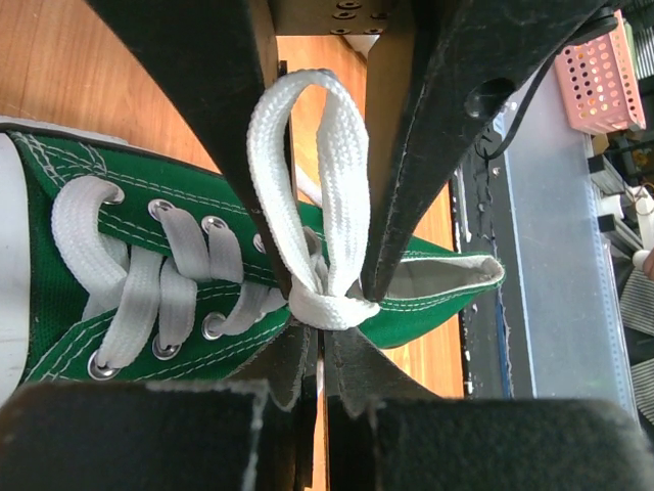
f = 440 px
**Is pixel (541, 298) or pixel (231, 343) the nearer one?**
Of pixel (541, 298) and pixel (231, 343), the camera is closer to pixel (231, 343).

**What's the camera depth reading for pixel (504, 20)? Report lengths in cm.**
The estimated depth of pixel (504, 20) from the camera is 6.3 cm.

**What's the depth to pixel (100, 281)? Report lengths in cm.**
The camera's distance to pixel (100, 281) comes out to 11.5 cm.

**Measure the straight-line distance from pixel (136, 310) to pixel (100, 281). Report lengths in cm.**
The 3D distance between pixel (136, 310) and pixel (100, 281) comes to 1.2 cm.

